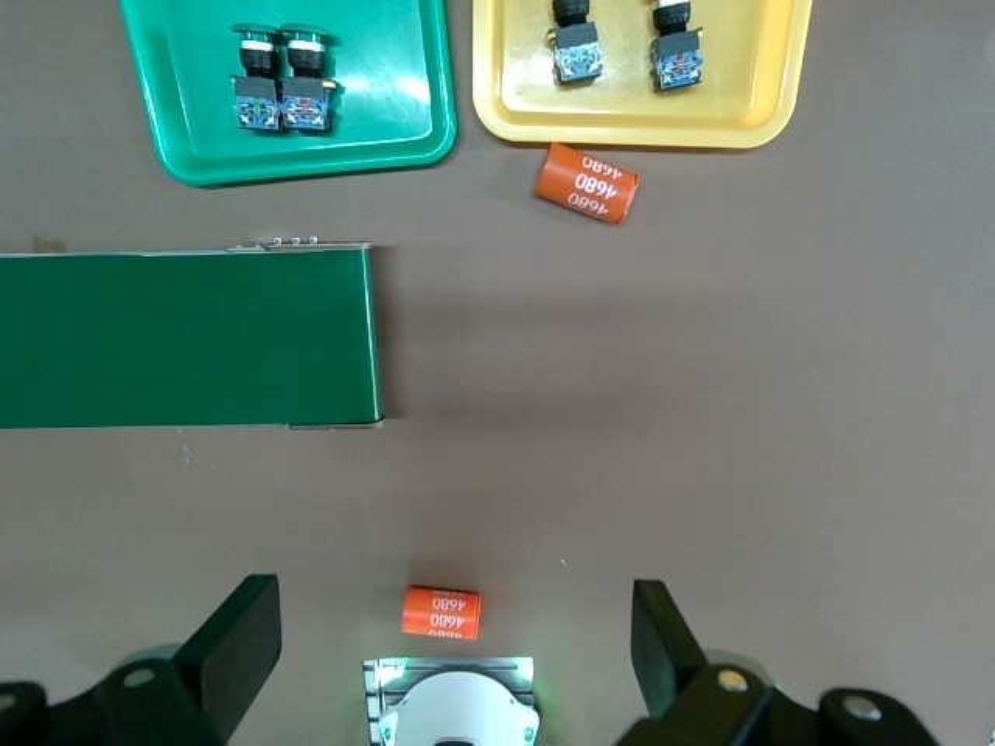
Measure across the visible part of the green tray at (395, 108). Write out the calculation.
Physical span ≈ 25.3 cm
Opposite edges: (142, 93), (451, 93)
Span in pixels = 451 - 142 = 309 px
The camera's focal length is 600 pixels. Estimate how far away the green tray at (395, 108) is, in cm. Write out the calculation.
Depth = focal length · physical span / span in pixels = 600 · 25.3 / 309 = 49.1 cm
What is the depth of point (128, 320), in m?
0.496
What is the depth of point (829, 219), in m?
0.546
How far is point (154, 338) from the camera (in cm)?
50.1
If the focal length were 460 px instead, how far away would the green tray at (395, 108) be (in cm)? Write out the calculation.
Depth = focal length · physical span / span in pixels = 460 · 25.3 / 309 = 37.7 cm
